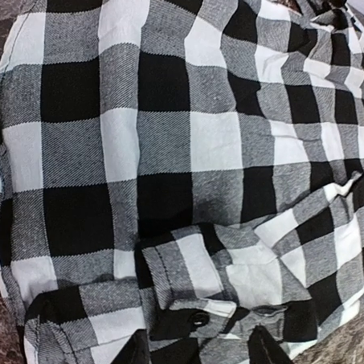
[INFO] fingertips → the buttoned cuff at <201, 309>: 5.9 cm
